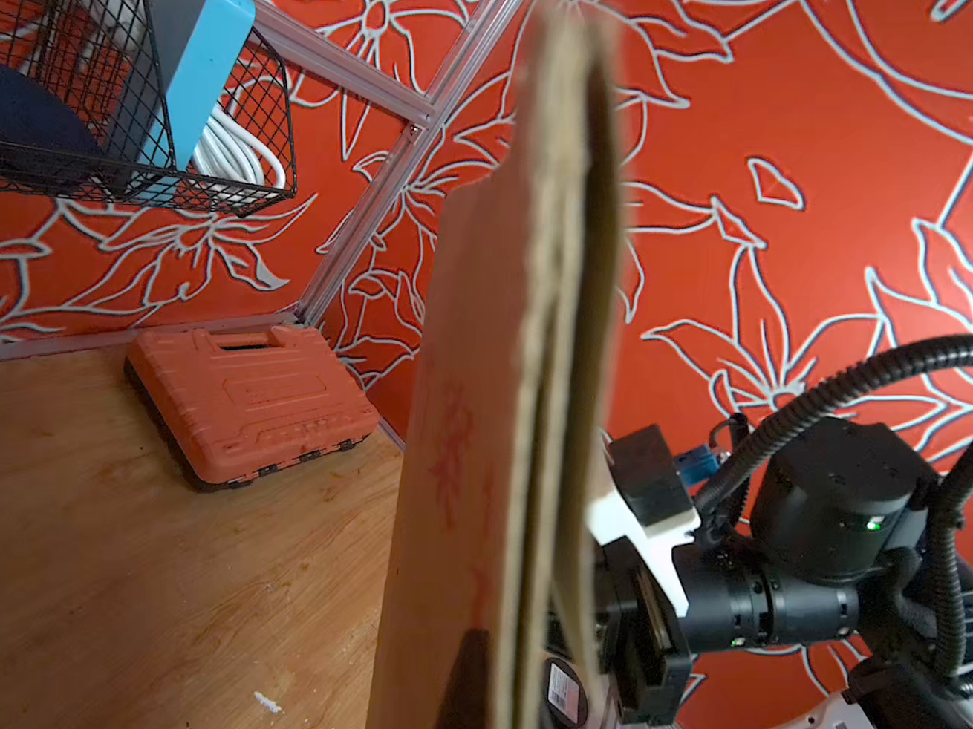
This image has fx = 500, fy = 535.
Can I get the width of the orange tool case? No need to be exact. Spell it out.
two hundred fifty-six millimetres
